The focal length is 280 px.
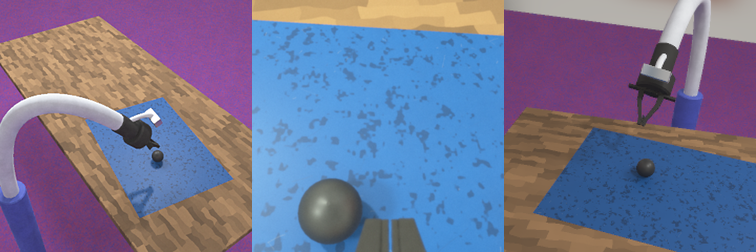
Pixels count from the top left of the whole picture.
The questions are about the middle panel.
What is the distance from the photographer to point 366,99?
260 mm

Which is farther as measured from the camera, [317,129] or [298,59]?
[298,59]

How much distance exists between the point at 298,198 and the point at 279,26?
18.0cm

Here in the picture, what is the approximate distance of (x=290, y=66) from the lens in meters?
0.270

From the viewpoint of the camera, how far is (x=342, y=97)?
0.848 feet

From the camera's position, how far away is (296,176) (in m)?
0.222

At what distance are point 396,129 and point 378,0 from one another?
0.167 m

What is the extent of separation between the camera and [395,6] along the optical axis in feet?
1.051

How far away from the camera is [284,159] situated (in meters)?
0.228

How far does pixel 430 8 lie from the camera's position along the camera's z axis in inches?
12.74

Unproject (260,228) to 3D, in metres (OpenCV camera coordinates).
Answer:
(-0.084, 0.073, 0.203)

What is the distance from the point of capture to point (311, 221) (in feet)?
0.564

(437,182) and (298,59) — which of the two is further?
(298,59)

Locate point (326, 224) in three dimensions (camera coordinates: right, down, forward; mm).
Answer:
(-31, 60, 170)

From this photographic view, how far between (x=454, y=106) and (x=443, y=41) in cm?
8.3

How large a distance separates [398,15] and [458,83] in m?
0.106

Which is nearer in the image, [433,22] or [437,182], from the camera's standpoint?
[437,182]

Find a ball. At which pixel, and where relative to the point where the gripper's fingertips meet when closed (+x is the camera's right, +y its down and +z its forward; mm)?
(330,211), offset (-33, 15, 71)
